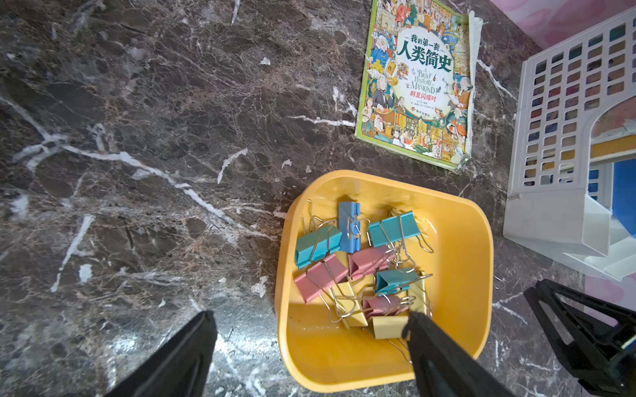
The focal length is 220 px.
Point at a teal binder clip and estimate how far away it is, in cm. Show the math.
Location: (316, 244)
Opposite edges: (311, 232), (323, 257)
Size in the image = √((323 - 311)² + (257 - 232)²) = 28 px
Actual size ≈ 2.8 cm
Depth = focal length · actual size / size in the image = 220 · 2.8 / 28 = 22.0 cm
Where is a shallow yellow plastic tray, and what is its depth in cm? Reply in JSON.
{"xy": [334, 359], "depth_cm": 19.5}
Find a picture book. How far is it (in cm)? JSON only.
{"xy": [422, 44], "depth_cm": 31.2}
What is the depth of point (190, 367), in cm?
7.5
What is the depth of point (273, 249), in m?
0.224
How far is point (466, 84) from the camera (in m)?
0.330
